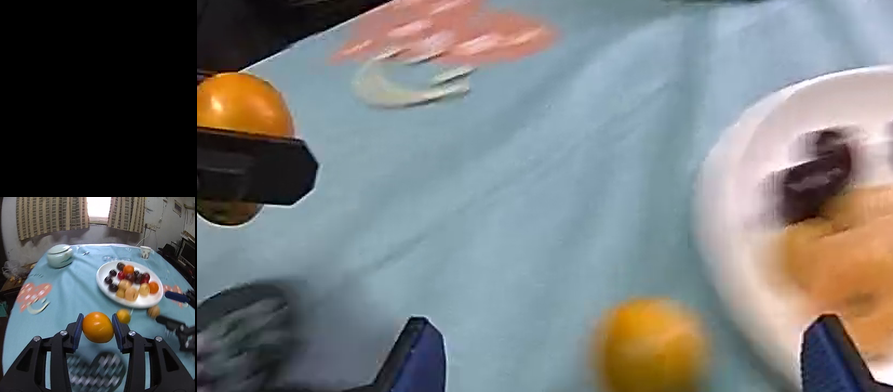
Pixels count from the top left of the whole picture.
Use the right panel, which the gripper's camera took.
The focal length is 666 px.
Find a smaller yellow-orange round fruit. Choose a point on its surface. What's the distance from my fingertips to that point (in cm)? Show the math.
Where the fingertips would meet: pixel (634, 341), depth: about 12.9 cm
Smaller yellow-orange round fruit: pixel (653, 358), depth: about 20.5 cm
Forward = object depth - fingertip depth = 20.5 - 12.9 = 7.6 cm
Right of the fingertips: about 0.7 cm
Down from the fingertips: about 2.7 cm
Distance = sqrt(forward^2 + right^2 + down^2) = sqrt(7.6^2 + 0.7^2 + 2.7^2) = 8.1 cm
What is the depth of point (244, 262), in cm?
26.5
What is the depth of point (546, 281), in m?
0.267
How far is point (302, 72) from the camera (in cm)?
39.7
